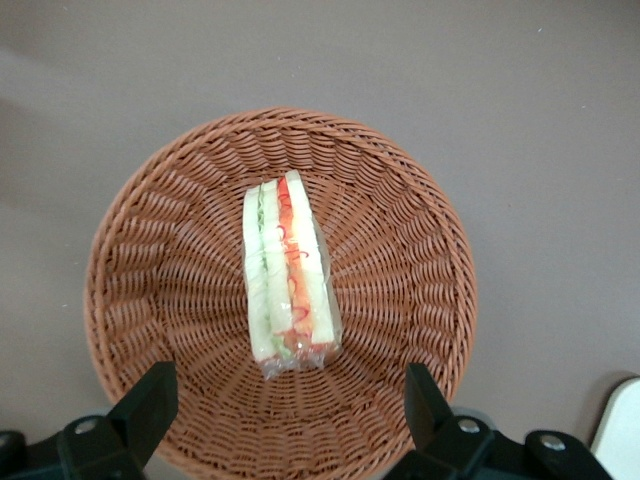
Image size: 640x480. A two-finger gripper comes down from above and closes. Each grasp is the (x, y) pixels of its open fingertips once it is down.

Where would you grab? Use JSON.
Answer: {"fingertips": [[227, 273], [338, 247]]}

